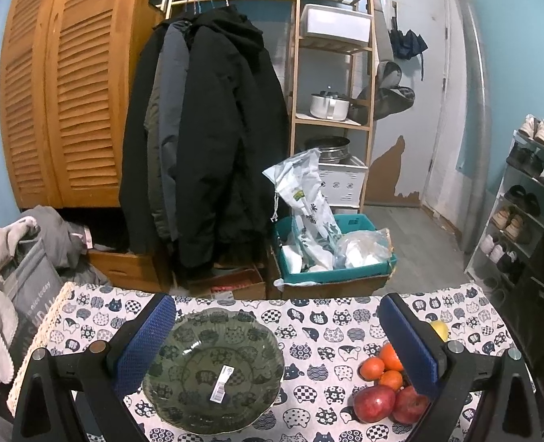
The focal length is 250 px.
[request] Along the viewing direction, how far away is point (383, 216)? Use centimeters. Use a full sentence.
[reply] In this image, the depth of point (383, 216) is roughly 170.4 cm.
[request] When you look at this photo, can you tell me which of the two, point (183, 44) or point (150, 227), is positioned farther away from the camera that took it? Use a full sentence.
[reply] Looking at point (183, 44) and point (150, 227), the one further back is point (150, 227).
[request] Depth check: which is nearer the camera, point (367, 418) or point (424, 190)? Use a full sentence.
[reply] Of point (367, 418) and point (424, 190), nearest the camera position is point (367, 418).
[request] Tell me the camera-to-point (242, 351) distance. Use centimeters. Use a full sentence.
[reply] The camera sees point (242, 351) at a depth of 40.8 cm.
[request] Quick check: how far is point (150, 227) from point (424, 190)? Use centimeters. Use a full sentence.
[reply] The real-world distance between point (150, 227) and point (424, 190) is approximately 202.7 cm.
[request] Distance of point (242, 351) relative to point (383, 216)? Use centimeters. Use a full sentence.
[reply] The straight-line distance between point (383, 216) and point (242, 351) is 159.2 cm.
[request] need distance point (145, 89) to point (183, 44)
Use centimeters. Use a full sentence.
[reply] Going straight from point (145, 89) to point (183, 44) covers 16.6 cm.
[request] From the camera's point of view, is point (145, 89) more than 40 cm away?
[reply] yes
